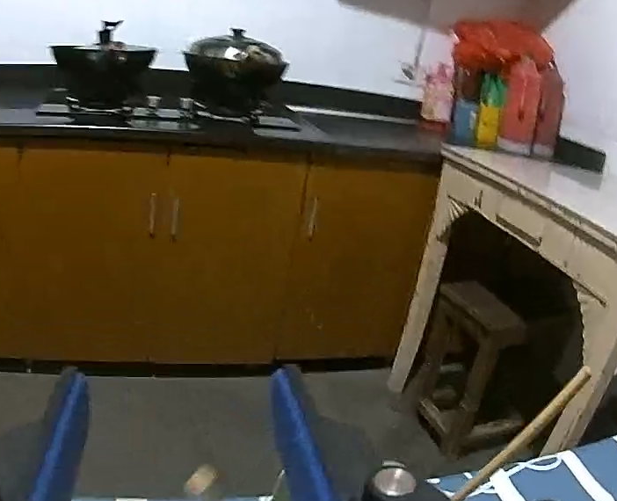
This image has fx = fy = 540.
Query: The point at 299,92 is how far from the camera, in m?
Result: Close to 1.9 m.
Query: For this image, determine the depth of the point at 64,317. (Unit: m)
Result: It's roughly 1.4 m from the lens.
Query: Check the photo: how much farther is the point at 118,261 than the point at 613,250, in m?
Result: Looks like 0.4 m.
